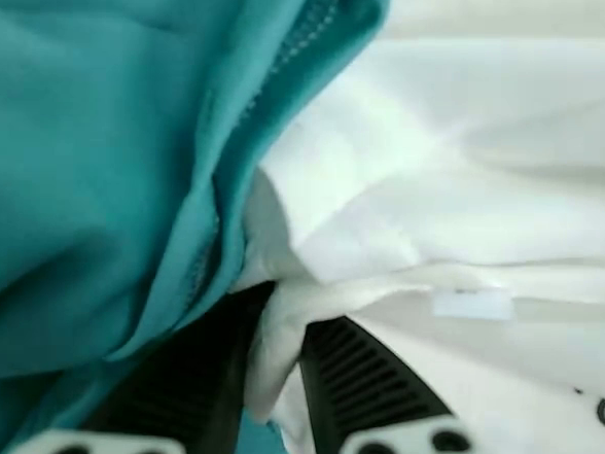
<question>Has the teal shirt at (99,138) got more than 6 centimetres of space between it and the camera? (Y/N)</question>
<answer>Y</answer>
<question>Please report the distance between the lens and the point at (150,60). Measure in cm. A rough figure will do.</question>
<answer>8 centimetres</answer>
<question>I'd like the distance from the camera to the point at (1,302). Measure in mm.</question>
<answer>78 millimetres</answer>
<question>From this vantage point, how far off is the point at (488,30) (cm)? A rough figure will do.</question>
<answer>9 centimetres</answer>
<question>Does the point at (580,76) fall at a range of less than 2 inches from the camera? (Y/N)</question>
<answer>N</answer>
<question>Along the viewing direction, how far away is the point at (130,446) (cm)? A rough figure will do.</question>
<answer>7 centimetres</answer>
